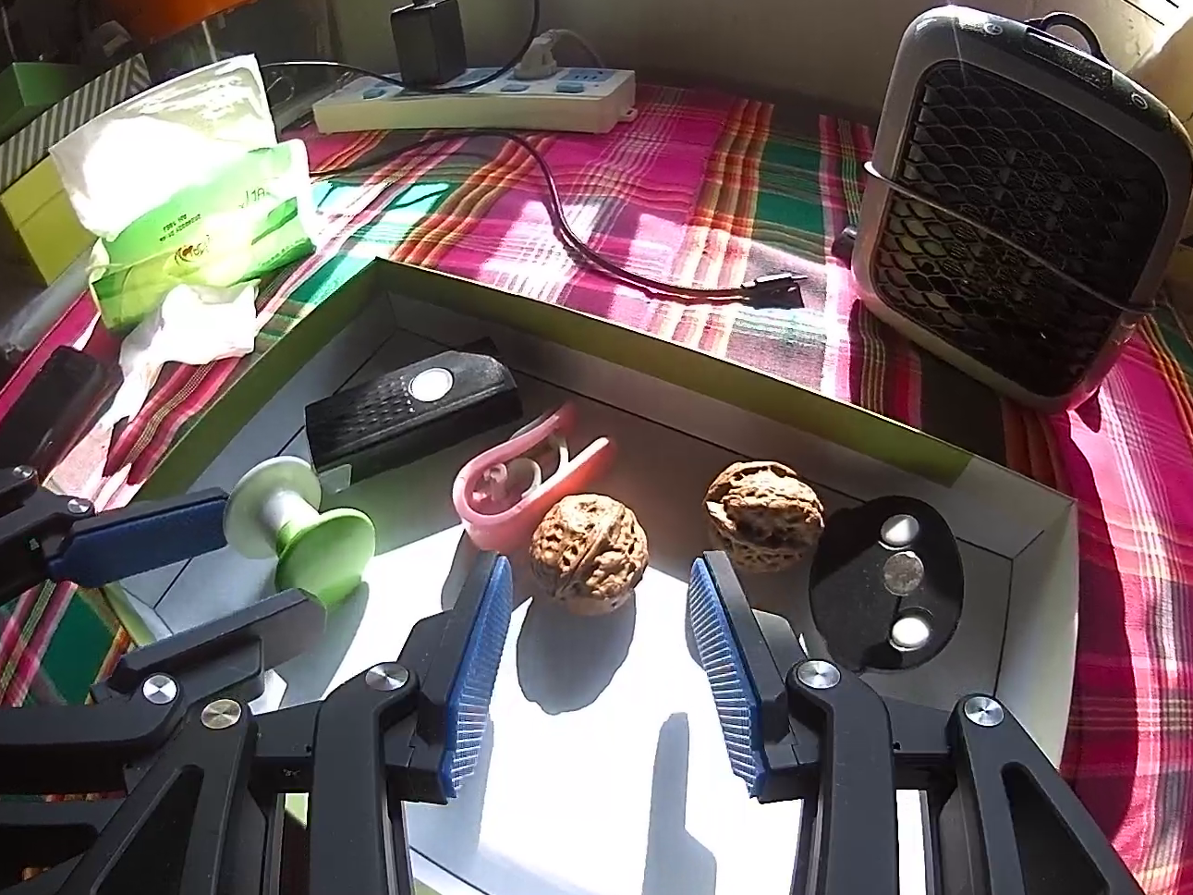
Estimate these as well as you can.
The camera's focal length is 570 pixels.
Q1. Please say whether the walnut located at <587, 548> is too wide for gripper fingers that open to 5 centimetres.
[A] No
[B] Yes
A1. [A]

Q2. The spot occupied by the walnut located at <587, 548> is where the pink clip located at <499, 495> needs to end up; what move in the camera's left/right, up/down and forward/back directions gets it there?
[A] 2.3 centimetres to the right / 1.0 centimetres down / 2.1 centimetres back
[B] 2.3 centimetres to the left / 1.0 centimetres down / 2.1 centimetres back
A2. [A]

